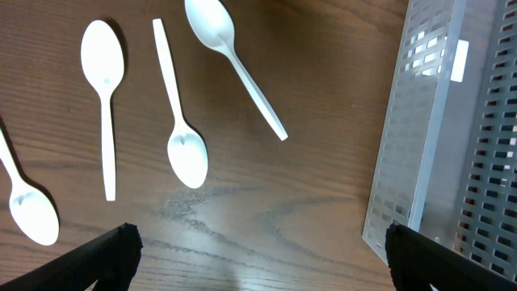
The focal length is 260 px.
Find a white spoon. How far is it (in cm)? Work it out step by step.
Position in the image: (186, 145)
Edges: (154, 19), (196, 188)
Size in pixels = √((196 - 154)² + (188 - 19)²) = 174 px
Real size ≈ 16.9 cm
Distance from the camera = focal length × real size / size in pixels = 260 × 16.9 / 174 = 25.3 cm
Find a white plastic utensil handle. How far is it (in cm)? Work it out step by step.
Position in the image: (108, 144)
Edges: (107, 96), (109, 200)
Size in pixels = √((109 - 107)² + (200 - 96)²) = 104 px
Real size ≈ 10.2 cm
Distance from the camera = focal length × real size / size in pixels = 260 × 10.2 / 104 = 25.5 cm
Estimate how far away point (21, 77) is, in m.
0.24
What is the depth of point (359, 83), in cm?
28.0
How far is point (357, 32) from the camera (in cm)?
27.6
